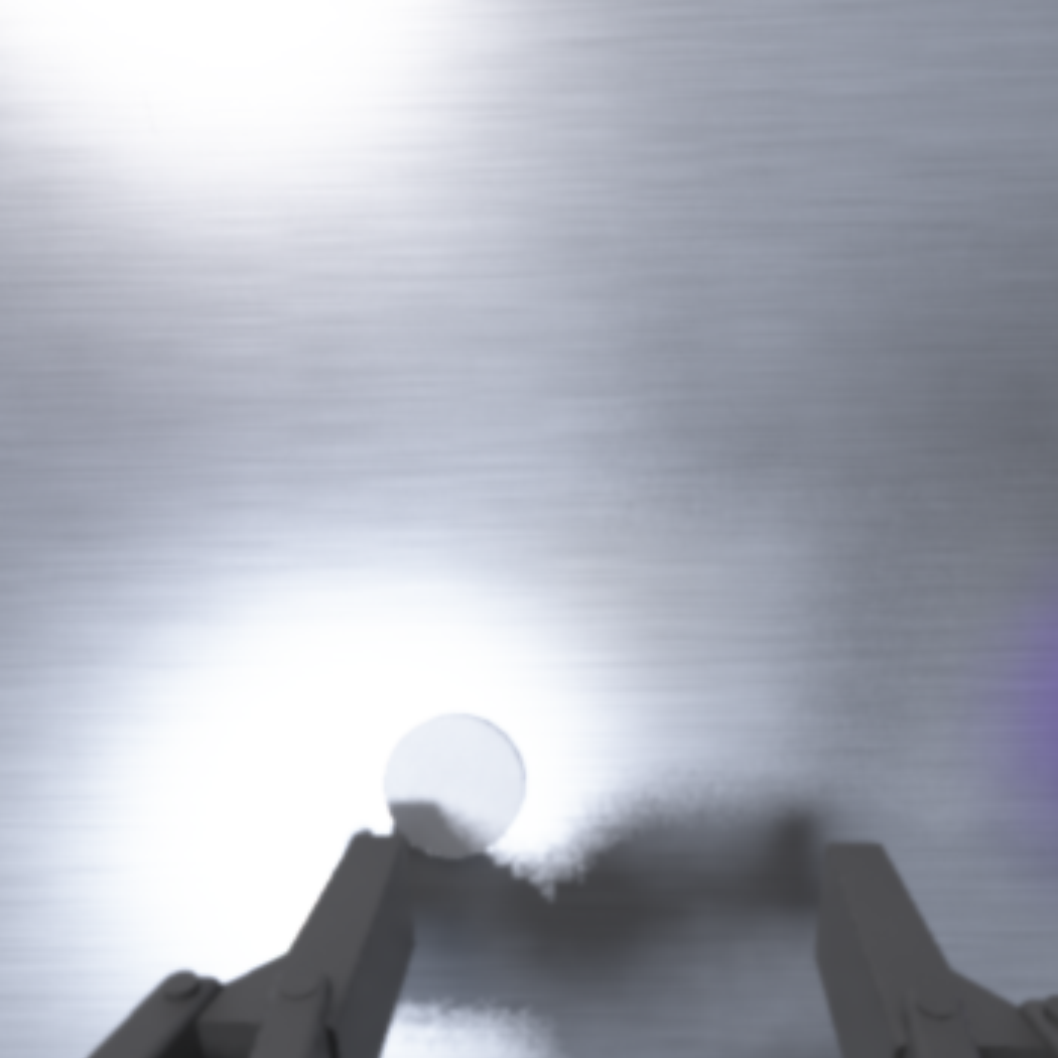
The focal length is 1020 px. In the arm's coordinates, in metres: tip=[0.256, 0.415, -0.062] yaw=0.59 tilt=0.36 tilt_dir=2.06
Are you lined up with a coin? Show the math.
Coin: pixel (451, 784)
Where the gripper would land: (610, 875)
Error right in the image ~ -0.028 m
Error up in the image ~ 0.016 m
Image right, in the arm's axes = (cos(yaw), sin(yaw)) = (cos(0.59), sin(0.59)) = (0.831, 0.556)
Image up, in the arm's axes = (-sin(yaw), cos(yaw)) = (-0.556, 0.831)
Move = error right * image right + error up * image up = -0.028 * (0.831, 0.556) + 0.016 * (-0.556, 0.831) = (-0.032, -0.002) m
Goal = tip + move = (0.256, 0.415) + (-0.032, -0.002) = (0.224, 0.413) m
Distance to move = sqrt((-0.032)**2 + (-0.002)**2) = 0.032 m
Lined up (within 0.02 m)? 0.032 >= 0.02, so no
